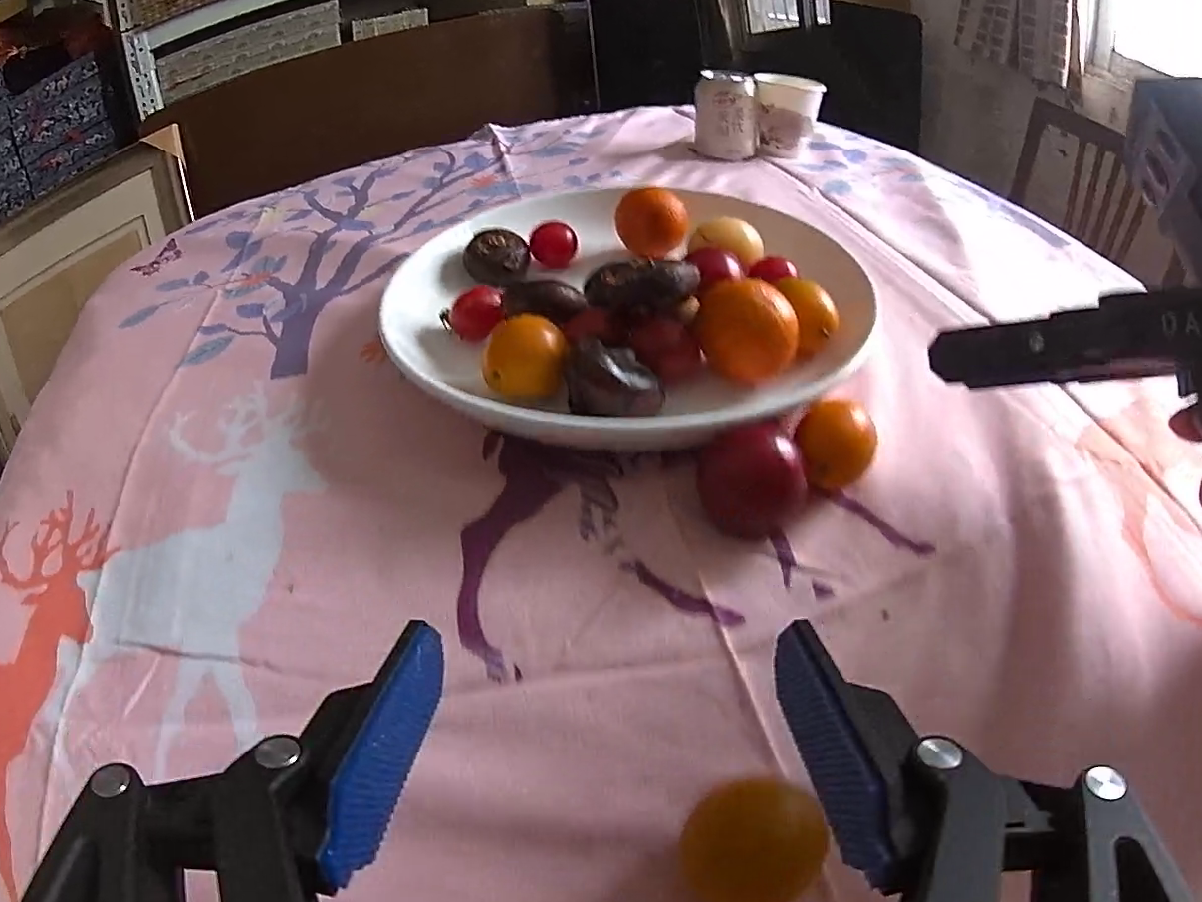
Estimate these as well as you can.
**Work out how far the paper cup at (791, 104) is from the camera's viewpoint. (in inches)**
20.3 inches

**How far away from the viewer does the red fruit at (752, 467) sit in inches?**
8.1 inches

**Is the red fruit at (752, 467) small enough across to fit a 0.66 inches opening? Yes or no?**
no

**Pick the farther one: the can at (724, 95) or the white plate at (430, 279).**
the can

